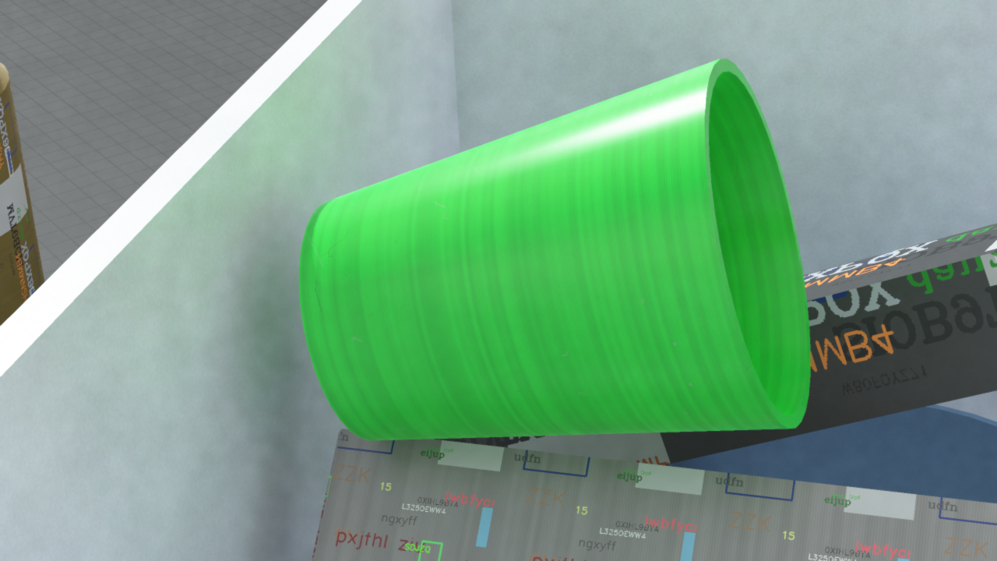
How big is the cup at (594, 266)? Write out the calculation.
True span: about 12.7 cm
Endpoints: (300, 309), (797, 238)
Span in the image = sqrt((797 - 300)^2 + (309 - 238)^2) = 502 px
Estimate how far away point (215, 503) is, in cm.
47.6
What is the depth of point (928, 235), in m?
0.62
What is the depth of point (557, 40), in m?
0.62
